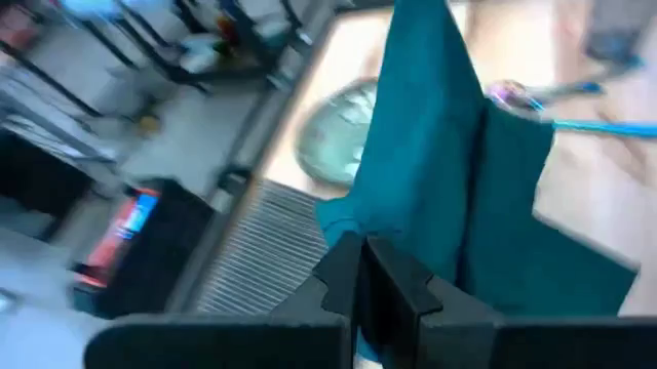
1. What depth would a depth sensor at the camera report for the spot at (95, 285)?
About 3.6 feet.
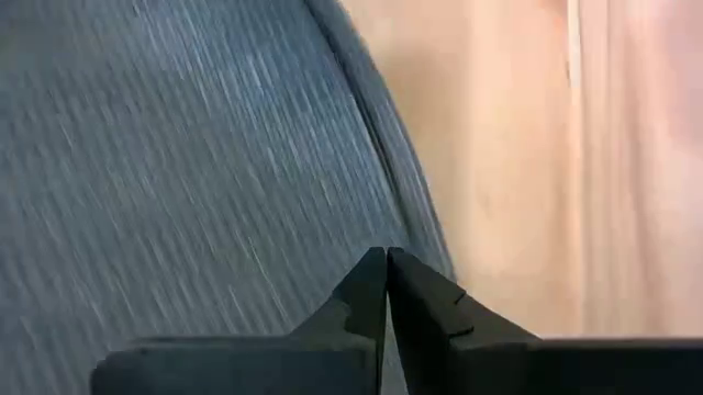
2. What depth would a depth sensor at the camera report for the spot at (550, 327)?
About 0.5 feet.
